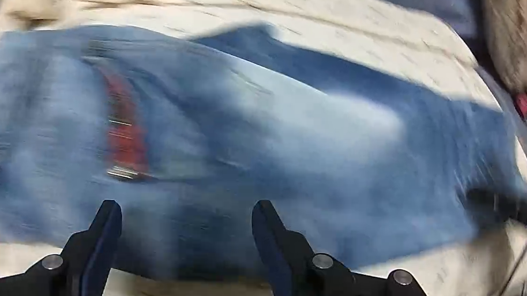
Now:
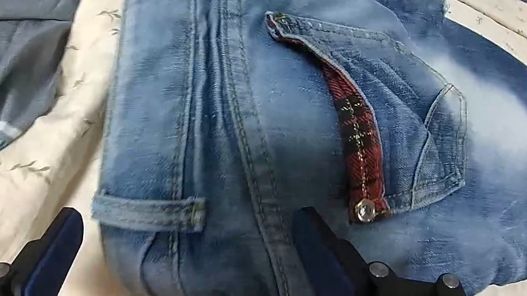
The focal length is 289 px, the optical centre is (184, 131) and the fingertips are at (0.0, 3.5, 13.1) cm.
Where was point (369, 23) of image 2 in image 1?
[167, 46]
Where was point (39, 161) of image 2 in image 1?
out of view
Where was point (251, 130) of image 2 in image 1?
[46, 118]
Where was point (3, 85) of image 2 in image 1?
out of view
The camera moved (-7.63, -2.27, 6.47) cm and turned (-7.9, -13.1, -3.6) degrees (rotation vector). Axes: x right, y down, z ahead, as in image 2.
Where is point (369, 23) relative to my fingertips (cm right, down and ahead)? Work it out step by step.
Match in image 1: (167, 46)
Lens distortion: too large to triangulate
Depth by eye ≈ 14.5 cm
Right of the camera ≈ 11.6 cm
Down from the camera ≈ -6.8 cm
From the fingertips = (right, down, depth) - fingertips = (11.6, -6.8, 14.5) - (0.0, 3.5, 13.1) = (11.6, -10.3, 1.4) cm
Between the fingers? no
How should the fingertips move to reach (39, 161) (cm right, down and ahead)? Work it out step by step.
Match in image 1: out of view, so can't triangulate
Depth by eye ≈ 14.3 cm
Right of the camera ≈ -7.9 cm
Down from the camera ≈ 1.6 cm
From the fingertips = (right, down, depth) - fingertips = (-7.9, 1.6, 14.3) - (0.0, 3.5, 13.1) = (-7.9, -1.9, 1.2) cm
Between the fingers? no
